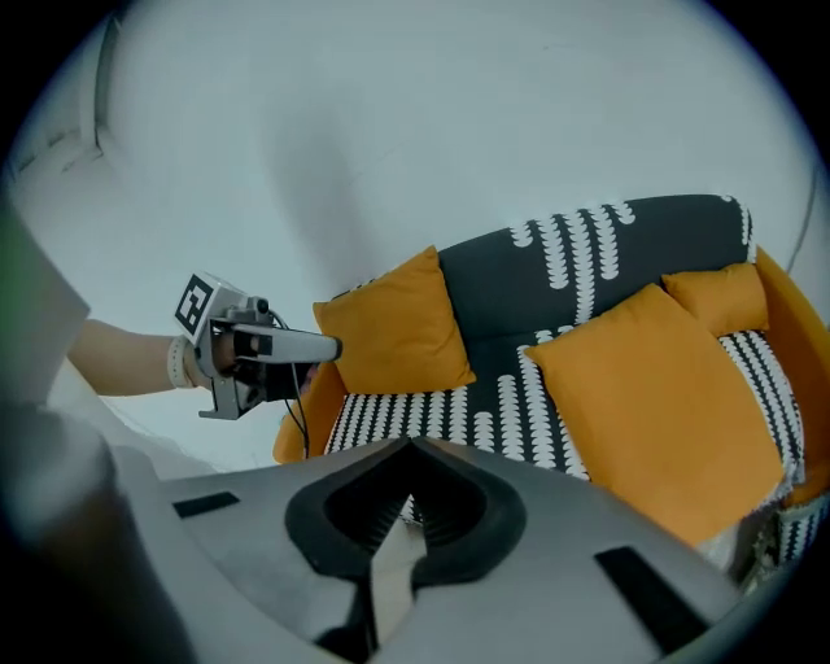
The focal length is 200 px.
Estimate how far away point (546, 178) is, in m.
0.327
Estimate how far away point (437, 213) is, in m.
0.471
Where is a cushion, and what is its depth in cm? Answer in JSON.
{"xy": [396, 326], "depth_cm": 51.5}
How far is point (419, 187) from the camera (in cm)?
42.8
